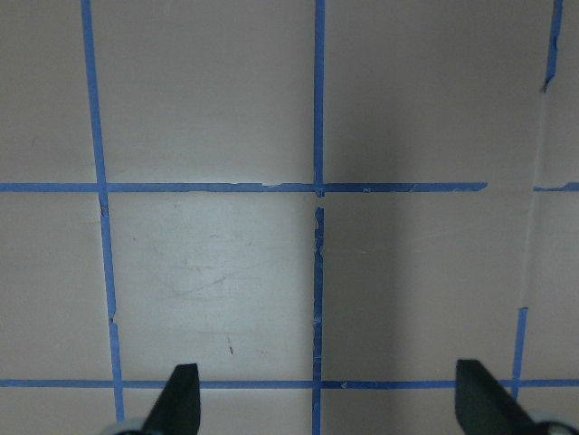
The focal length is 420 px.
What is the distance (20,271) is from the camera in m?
0.472

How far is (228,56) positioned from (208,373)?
1.167 ft

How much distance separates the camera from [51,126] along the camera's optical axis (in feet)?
1.446

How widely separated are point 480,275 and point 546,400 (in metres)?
0.186

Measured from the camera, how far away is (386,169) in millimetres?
453

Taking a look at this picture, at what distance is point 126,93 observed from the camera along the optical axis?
1.425 feet

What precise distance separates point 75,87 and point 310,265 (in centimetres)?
30.8

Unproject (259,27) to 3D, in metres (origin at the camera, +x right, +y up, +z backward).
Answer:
(-0.038, 0.188, -0.422)

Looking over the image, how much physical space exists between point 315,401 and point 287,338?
88 millimetres

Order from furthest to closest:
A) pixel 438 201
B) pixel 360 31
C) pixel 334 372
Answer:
pixel 334 372, pixel 438 201, pixel 360 31

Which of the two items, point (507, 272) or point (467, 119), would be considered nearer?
point (467, 119)

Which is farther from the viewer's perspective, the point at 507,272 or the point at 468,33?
the point at 507,272

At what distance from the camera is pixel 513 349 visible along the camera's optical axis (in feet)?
1.630

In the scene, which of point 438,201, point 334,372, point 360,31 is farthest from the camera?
point 334,372

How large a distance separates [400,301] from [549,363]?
200 mm

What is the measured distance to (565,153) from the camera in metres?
0.450

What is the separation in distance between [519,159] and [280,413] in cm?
39.9

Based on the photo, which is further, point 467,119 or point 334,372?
point 334,372

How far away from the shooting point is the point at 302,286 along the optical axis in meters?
0.479

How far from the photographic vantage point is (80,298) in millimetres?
479

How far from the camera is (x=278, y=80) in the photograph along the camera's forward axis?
43.3 cm

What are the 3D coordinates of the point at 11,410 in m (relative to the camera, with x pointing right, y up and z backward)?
(-0.345, -0.234, -0.508)

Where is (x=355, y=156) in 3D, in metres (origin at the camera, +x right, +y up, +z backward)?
(0.063, 0.064, -0.450)
